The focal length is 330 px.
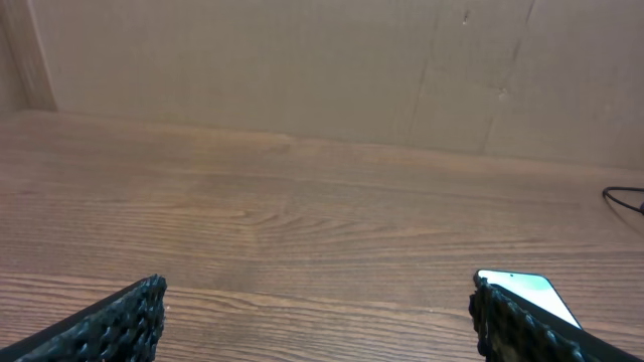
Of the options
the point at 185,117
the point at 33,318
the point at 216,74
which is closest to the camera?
the point at 33,318

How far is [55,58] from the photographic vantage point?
56.8 centimetres

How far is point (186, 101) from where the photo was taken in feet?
1.96

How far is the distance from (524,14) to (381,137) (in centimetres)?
29.7

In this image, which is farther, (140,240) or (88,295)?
(140,240)

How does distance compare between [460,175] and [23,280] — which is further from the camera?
[460,175]

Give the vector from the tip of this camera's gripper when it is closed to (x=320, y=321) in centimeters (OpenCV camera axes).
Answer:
(-0.1, 8.5, 18.3)

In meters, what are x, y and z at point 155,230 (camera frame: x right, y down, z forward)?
(-0.184, 0.054, 0.358)

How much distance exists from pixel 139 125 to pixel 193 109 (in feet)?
0.34

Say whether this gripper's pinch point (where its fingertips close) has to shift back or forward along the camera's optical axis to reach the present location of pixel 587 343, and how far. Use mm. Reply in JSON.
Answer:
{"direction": "back", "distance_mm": 34}

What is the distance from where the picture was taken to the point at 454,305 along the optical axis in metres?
0.31

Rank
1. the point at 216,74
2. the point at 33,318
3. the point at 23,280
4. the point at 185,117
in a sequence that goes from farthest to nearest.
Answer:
1. the point at 185,117
2. the point at 216,74
3. the point at 23,280
4. the point at 33,318

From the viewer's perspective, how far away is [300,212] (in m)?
0.41

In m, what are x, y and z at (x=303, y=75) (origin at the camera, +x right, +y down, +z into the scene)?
(-0.034, -0.185, 0.570)

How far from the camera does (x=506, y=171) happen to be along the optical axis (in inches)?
22.35

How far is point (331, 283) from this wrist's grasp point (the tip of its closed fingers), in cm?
23.1

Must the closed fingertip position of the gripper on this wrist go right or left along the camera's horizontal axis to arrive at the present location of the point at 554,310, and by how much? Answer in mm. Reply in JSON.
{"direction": "right", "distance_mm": 214}

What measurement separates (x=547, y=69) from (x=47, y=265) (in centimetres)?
74.1

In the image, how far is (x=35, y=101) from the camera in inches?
23.87

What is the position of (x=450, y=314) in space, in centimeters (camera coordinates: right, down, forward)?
(11.6, 12.1, 29.6)

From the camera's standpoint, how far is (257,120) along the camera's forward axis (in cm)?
61.2

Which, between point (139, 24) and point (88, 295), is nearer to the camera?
point (88, 295)

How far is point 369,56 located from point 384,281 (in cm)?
38.5

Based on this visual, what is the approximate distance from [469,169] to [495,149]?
111 mm

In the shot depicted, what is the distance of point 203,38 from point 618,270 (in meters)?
0.66

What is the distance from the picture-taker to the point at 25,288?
11.04 inches

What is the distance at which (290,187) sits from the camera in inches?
18.03
